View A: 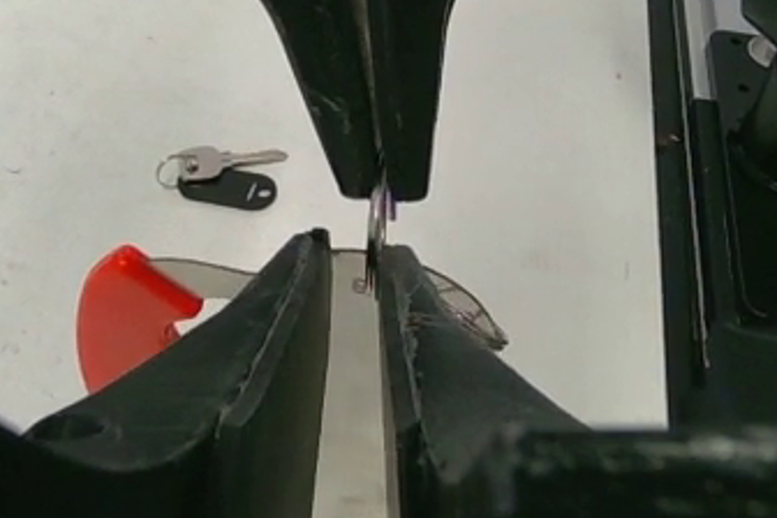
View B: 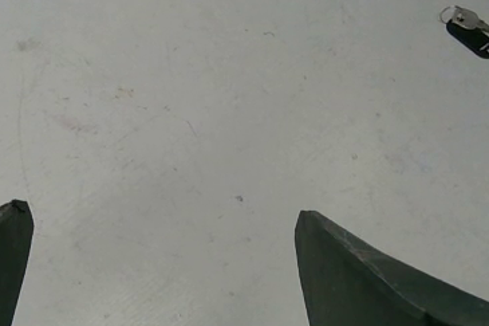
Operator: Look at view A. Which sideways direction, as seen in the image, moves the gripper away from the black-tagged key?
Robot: right
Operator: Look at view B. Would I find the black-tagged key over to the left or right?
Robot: right
